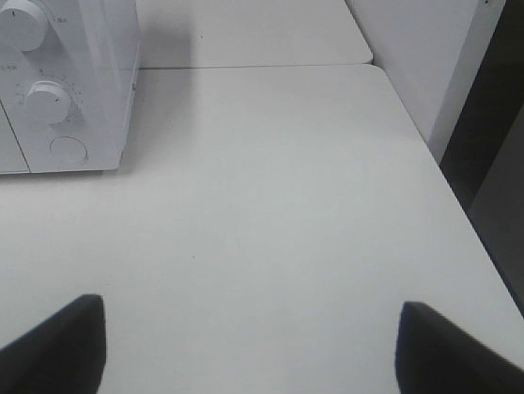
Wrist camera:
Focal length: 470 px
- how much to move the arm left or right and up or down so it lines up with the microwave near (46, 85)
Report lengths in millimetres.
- 182 mm to the left, then 23 mm up
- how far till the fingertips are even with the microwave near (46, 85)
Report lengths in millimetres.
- Approx. 340 mm
